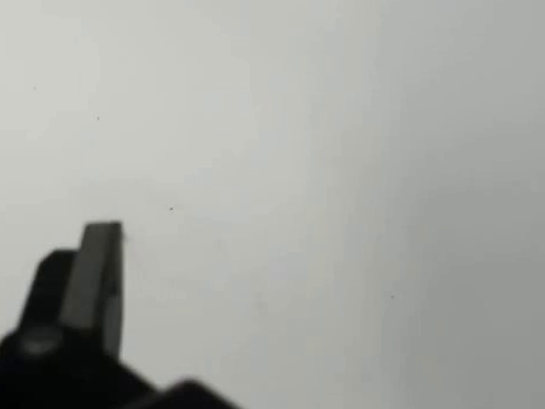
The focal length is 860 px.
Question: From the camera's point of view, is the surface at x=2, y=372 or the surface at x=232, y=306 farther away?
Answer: the surface at x=232, y=306

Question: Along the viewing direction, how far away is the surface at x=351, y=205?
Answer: 24.2 inches

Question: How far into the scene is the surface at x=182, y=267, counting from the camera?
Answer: 25.9 inches

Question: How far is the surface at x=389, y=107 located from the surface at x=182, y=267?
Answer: 7.9 inches

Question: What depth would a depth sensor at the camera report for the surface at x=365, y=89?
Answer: 22.9 inches

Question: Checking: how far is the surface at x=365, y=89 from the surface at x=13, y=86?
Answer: 10.2 inches

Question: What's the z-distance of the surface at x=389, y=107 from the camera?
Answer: 22.9 inches

